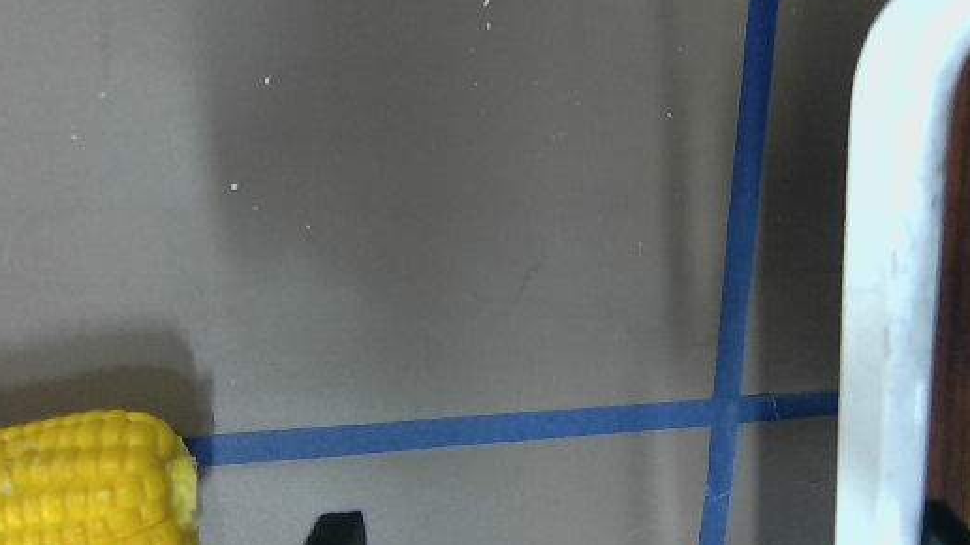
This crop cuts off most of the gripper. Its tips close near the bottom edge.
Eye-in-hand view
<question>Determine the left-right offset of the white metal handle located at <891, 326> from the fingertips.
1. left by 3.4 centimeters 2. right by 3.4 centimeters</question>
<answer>2.</answer>
